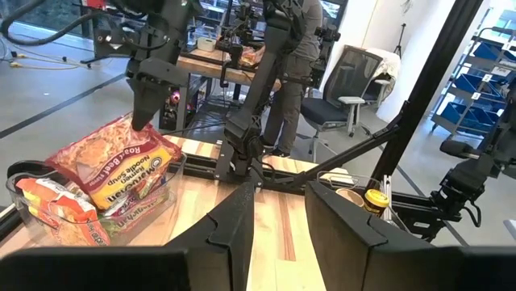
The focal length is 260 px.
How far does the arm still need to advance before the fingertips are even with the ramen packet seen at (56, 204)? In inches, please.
8.2
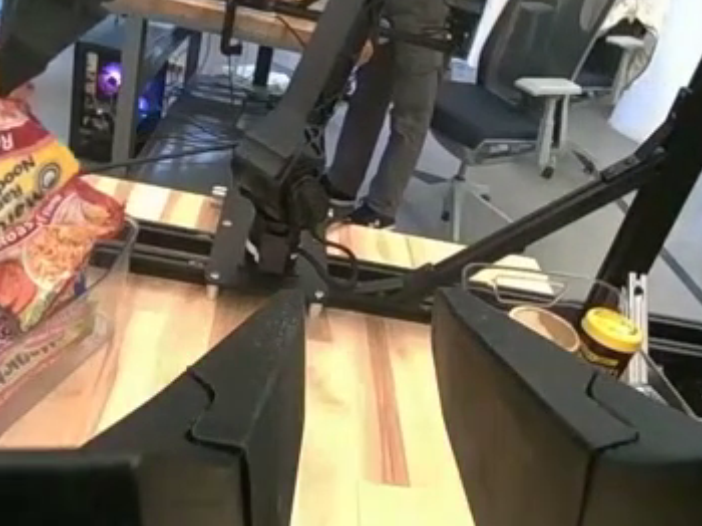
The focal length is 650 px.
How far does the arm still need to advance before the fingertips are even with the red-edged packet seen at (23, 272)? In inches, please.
12.3
